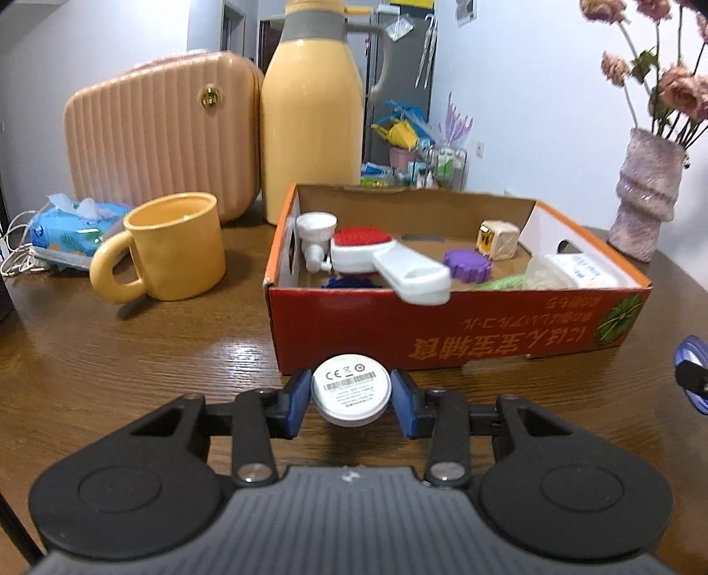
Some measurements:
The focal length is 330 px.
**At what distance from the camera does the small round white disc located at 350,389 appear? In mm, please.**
~139 mm

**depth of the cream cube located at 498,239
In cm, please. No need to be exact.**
~36 cm

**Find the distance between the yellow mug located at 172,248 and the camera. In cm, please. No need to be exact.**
~26 cm

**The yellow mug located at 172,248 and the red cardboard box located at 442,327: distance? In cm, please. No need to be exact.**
~23 cm

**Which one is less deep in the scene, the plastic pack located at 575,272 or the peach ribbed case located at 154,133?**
the plastic pack

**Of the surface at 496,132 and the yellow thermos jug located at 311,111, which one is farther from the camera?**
the surface at 496,132

